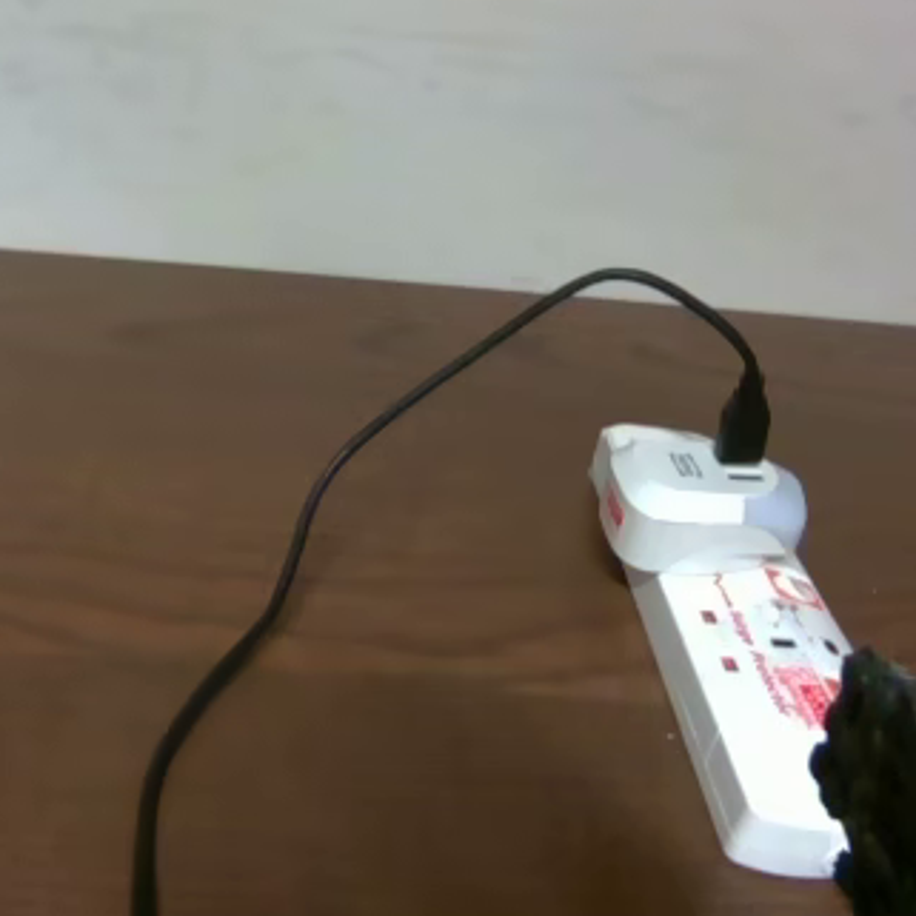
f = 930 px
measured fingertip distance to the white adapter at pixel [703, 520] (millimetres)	262
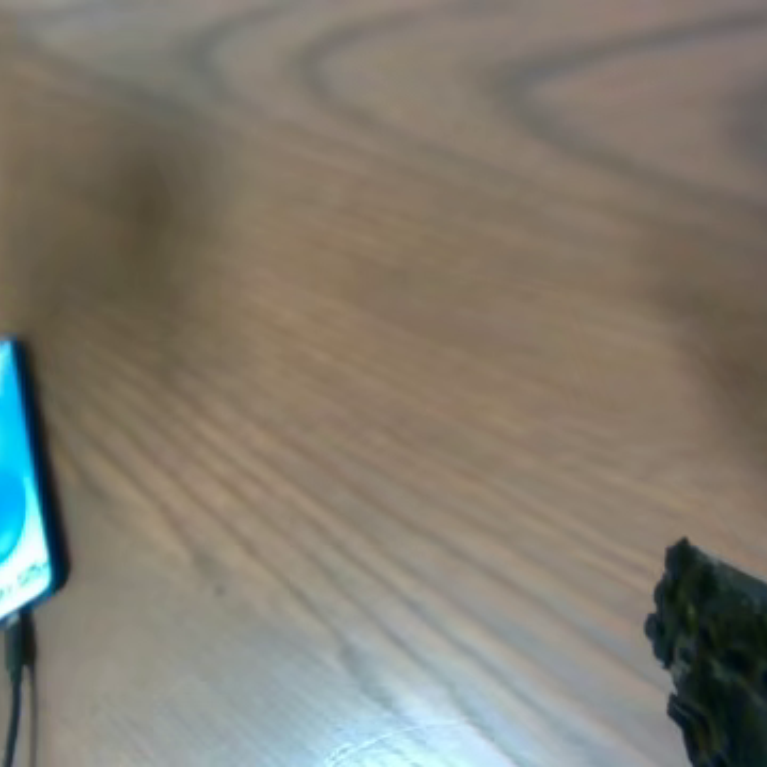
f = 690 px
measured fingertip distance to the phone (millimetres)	321
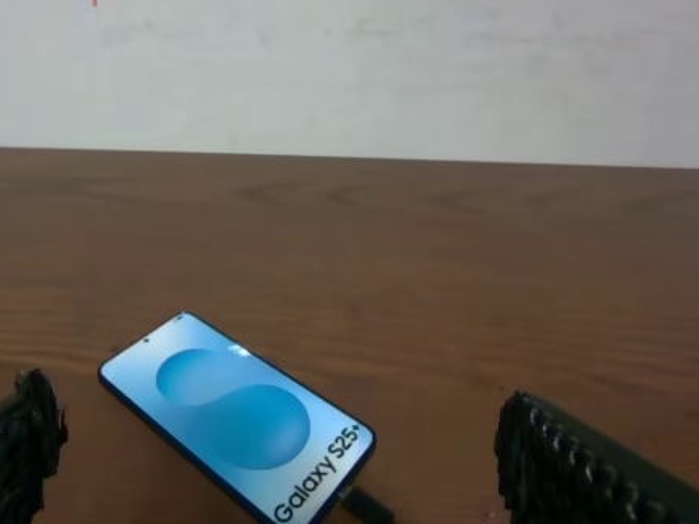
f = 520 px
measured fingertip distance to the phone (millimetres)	193
